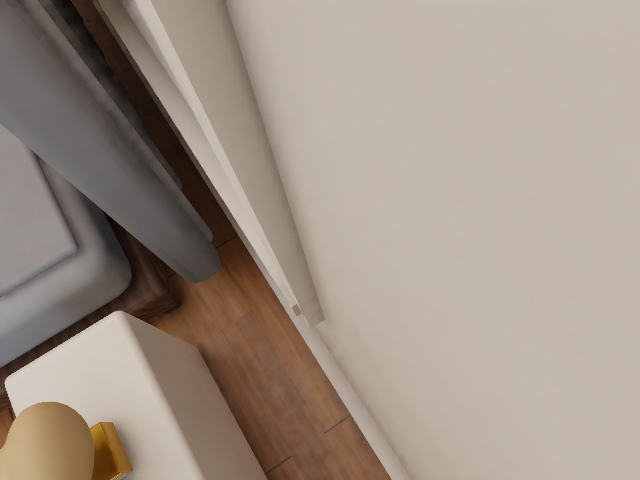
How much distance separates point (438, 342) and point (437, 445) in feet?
0.847

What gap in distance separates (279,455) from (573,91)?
172.4cm

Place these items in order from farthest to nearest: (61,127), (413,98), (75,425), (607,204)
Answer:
(75,425)
(61,127)
(413,98)
(607,204)

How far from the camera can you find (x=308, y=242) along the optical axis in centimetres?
44.2

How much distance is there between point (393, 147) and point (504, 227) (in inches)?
1.72

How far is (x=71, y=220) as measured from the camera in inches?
56.66

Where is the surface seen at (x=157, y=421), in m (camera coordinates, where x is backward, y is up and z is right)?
(-1.087, -0.409, -0.366)

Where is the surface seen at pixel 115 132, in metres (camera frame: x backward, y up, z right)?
(-0.922, 0.205, -0.391)

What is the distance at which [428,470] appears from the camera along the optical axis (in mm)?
680

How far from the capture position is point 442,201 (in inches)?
5.05

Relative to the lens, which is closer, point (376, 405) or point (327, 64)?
point (327, 64)

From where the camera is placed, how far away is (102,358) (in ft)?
3.766

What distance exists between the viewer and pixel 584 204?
79mm

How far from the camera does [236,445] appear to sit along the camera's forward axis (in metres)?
1.460

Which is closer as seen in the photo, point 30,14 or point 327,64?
point 327,64

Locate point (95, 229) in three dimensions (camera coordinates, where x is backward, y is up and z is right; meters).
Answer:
(-1.476, 0.032, -0.687)

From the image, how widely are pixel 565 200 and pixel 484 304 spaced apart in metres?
0.065

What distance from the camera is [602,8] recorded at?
0.057 m

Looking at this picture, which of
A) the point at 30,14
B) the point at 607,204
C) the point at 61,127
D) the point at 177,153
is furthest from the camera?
the point at 177,153

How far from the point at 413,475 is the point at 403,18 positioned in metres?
1.275

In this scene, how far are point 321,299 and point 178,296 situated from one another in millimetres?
1258

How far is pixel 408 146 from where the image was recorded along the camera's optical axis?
12.8cm
